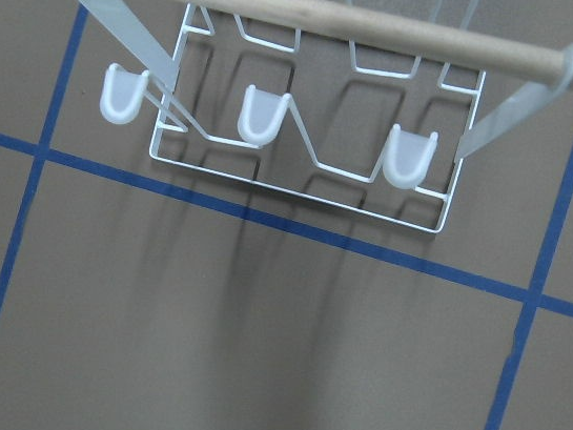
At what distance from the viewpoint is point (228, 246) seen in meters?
0.379

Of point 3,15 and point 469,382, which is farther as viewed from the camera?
point 3,15

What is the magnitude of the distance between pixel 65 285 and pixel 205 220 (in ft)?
0.422

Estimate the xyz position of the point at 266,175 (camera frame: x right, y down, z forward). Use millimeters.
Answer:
(-16, -31, 377)

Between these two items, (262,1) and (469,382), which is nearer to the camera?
(262,1)

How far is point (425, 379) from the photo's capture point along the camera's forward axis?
361mm

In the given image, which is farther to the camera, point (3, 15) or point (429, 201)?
point (3, 15)

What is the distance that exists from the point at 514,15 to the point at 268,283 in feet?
0.885

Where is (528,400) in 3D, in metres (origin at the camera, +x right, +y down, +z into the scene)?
(0.174, 0.134, 0.354)

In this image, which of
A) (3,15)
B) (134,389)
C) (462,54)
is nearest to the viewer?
(462,54)

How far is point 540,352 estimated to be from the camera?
1.164 ft

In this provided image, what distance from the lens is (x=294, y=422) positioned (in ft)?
1.208

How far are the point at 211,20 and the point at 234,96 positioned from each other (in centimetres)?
6.3

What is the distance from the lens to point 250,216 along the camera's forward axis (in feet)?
1.240

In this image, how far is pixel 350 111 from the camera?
0.373 meters

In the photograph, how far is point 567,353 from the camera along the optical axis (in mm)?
353

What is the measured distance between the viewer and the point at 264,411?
371mm

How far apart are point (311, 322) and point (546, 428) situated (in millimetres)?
183

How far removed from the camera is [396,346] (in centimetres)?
36.4

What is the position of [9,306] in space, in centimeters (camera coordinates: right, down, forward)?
(-23.0, 7.6, 39.4)

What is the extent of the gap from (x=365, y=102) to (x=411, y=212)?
0.090 metres

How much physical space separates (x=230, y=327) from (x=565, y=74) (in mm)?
277

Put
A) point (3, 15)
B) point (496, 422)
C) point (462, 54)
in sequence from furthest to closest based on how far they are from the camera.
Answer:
point (3, 15) → point (496, 422) → point (462, 54)
